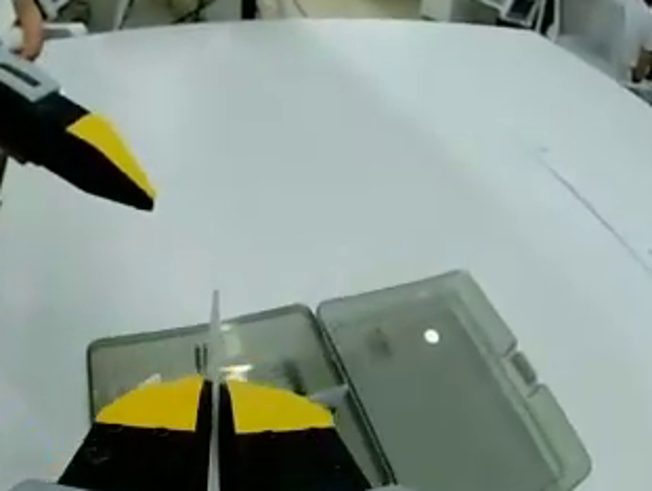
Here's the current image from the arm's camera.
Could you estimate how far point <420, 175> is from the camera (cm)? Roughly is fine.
42
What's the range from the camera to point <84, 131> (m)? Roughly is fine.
0.16
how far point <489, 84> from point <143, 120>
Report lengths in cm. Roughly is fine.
53
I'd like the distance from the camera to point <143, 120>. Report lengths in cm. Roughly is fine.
42
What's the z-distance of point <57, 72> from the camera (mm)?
486
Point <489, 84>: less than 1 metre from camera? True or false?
true
